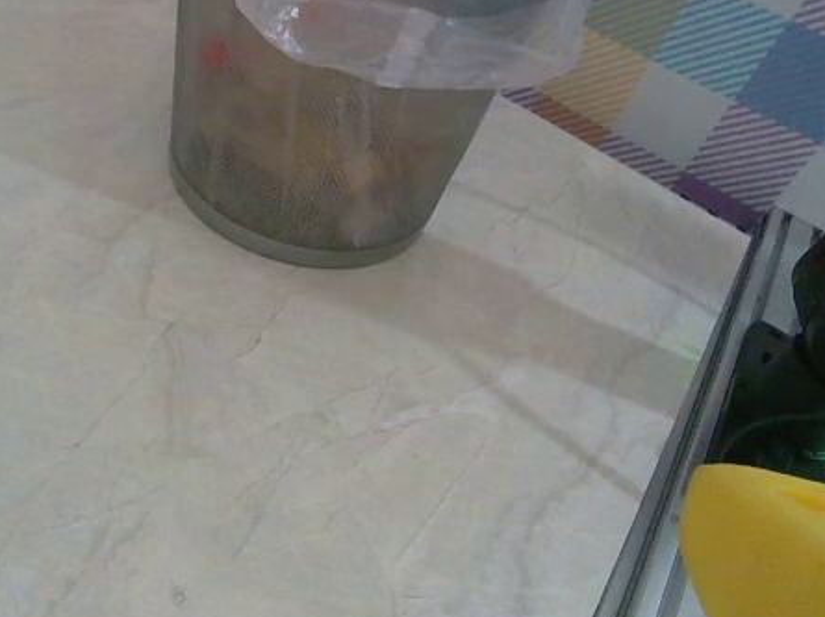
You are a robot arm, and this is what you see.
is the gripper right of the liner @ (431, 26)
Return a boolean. false
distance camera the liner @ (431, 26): approximately 36.5 cm
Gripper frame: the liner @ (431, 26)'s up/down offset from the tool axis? 0.5 cm up
